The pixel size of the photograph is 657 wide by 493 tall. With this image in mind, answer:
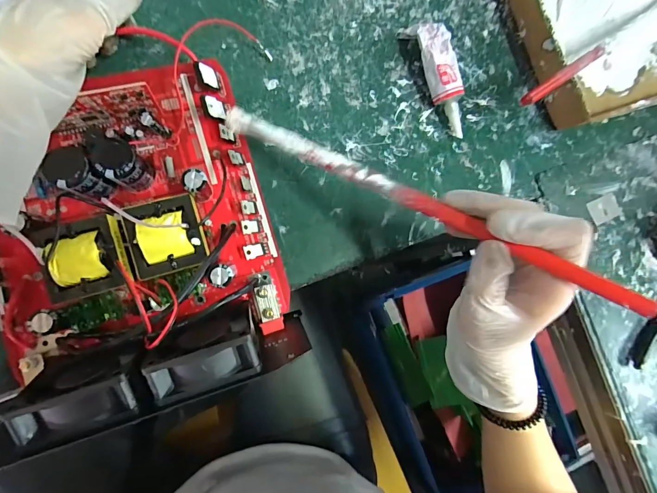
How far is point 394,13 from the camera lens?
0.288 m

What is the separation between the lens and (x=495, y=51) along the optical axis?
304 mm

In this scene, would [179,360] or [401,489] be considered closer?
[179,360]

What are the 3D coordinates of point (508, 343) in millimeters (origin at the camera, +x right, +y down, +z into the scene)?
(110, 59, 214)

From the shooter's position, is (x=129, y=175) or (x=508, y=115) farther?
(x=508, y=115)

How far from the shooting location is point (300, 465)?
36.3 cm

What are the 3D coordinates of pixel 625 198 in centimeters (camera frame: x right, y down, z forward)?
(27.0, -4.4, 31.7)

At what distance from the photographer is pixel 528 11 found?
28.6 centimetres

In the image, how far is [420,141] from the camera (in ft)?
0.953

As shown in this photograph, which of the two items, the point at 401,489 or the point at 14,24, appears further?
the point at 401,489

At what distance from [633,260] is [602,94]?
5.99 inches

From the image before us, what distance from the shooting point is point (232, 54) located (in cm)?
26.5

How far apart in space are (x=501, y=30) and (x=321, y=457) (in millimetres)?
456

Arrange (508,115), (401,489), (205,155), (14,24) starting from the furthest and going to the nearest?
(401,489), (508,115), (205,155), (14,24)

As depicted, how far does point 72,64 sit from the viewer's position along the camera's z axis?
0.186 metres

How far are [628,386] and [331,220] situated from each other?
293 mm

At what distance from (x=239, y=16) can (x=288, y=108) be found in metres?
0.077

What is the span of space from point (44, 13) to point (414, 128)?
24.3 cm

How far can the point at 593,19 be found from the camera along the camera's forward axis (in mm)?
315

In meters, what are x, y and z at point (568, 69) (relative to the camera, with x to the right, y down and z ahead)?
(0.181, -0.133, 0.262)

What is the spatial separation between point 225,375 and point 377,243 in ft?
0.489

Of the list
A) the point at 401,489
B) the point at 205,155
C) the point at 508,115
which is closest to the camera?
the point at 205,155

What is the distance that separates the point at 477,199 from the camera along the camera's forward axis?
0.187 m
